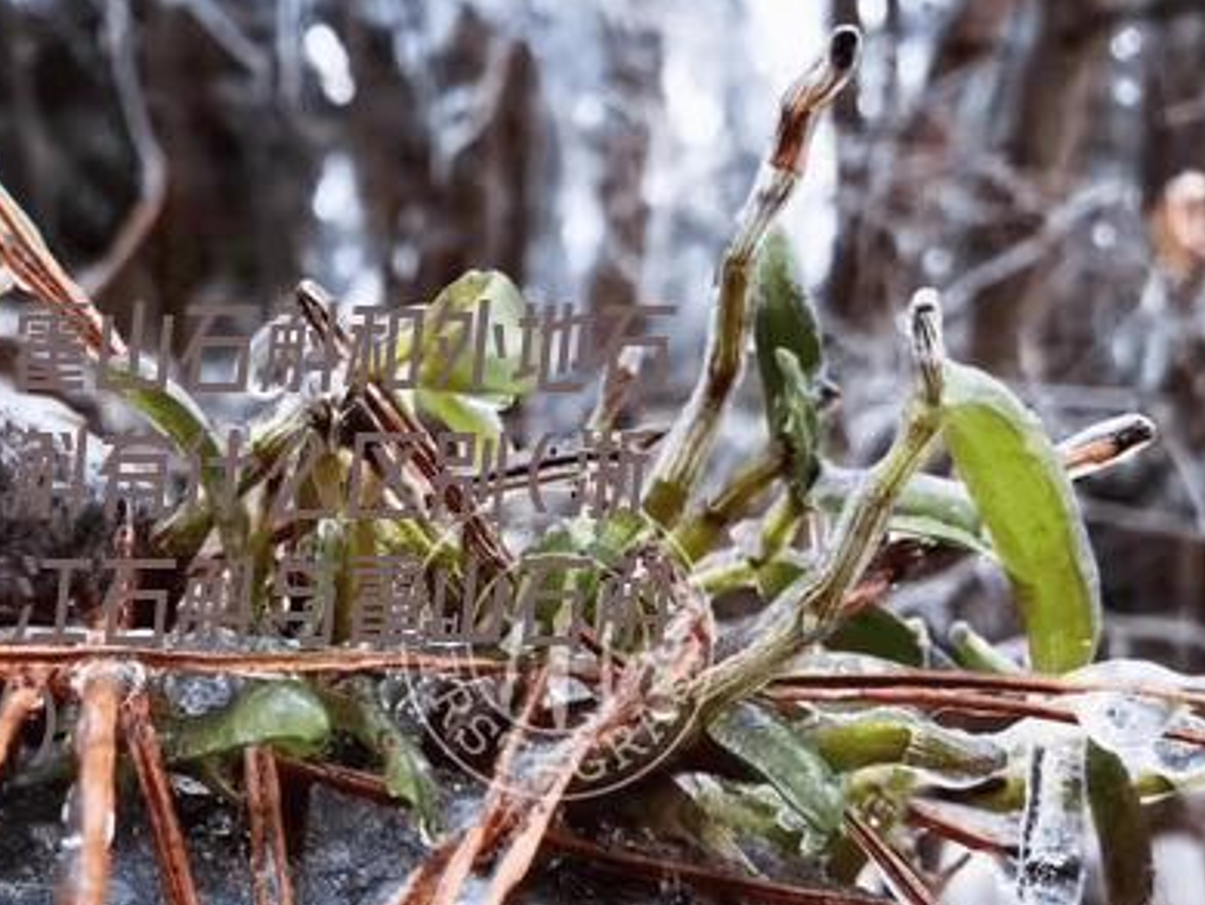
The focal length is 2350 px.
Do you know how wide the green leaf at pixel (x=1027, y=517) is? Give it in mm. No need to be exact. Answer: 10 mm
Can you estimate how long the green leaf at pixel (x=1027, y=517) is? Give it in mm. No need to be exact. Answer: 36 mm
